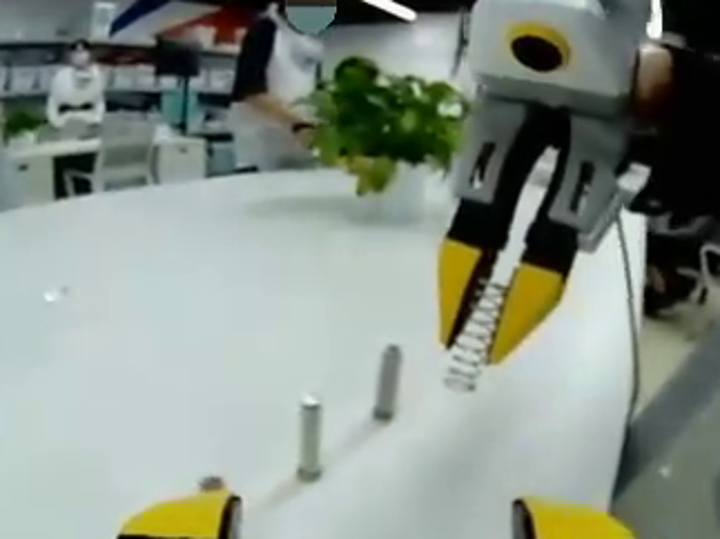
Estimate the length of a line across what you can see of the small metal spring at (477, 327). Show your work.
Physical size ~ 5.4 cm
Endpoints: (457, 390), (492, 284)
Size in the image = sqrt((492 - 457)**2 + (390 - 284)**2) = 112 px
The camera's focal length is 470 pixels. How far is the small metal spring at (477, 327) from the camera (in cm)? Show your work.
Depth = focal length * physical size / size in the image = 470 * 5.4 / 112 = 22.7 cm
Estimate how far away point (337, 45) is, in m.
5.145
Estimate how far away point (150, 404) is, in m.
0.317
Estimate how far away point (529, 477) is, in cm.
29.4
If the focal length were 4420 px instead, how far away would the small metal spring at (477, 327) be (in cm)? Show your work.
Depth = focal length * physical size / size in the image = 4420 * 5.4 / 112 = 213.1 cm
